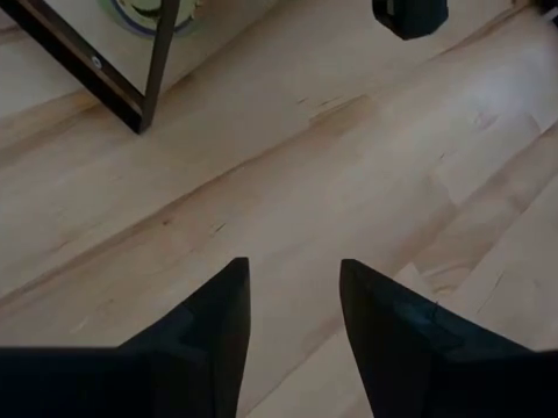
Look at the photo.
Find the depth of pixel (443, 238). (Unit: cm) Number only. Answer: 33.8
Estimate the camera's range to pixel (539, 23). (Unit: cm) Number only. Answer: 50.9
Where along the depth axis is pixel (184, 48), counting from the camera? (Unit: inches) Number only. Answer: 8.8
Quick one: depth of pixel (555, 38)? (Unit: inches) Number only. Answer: 20.3
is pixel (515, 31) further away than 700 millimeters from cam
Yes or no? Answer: no
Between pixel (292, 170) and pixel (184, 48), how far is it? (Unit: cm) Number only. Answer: 11.5
